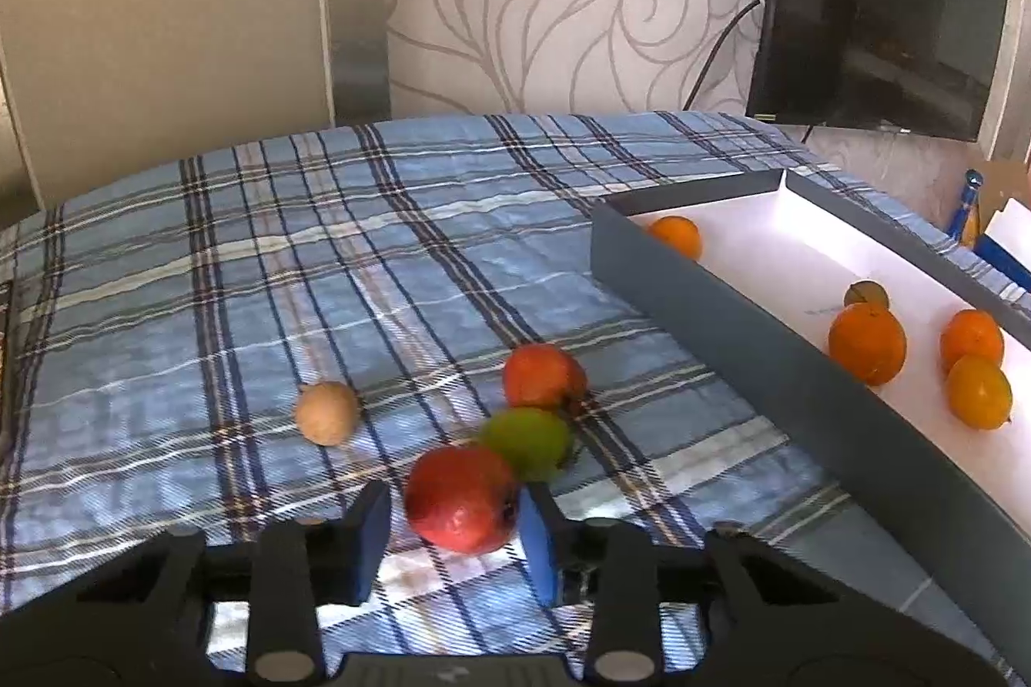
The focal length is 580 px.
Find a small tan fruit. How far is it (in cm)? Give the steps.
Location: (326, 412)
Opposite edges: (293, 413), (362, 413)
Apparent span = 362 - 293 = 69 px
True span ≈ 2.5 cm
Distance from the camera = focal length × true span / apparent span = 580 × 2.5 / 69 = 21.0 cm
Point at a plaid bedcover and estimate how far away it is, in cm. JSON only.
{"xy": [319, 247], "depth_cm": 31.9}
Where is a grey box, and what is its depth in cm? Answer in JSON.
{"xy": [726, 308], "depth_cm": 21.6}
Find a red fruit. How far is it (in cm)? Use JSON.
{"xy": [461, 500], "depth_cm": 14.6}
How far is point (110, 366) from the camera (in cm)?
24.1
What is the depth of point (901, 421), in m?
0.149
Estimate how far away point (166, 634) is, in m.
0.062
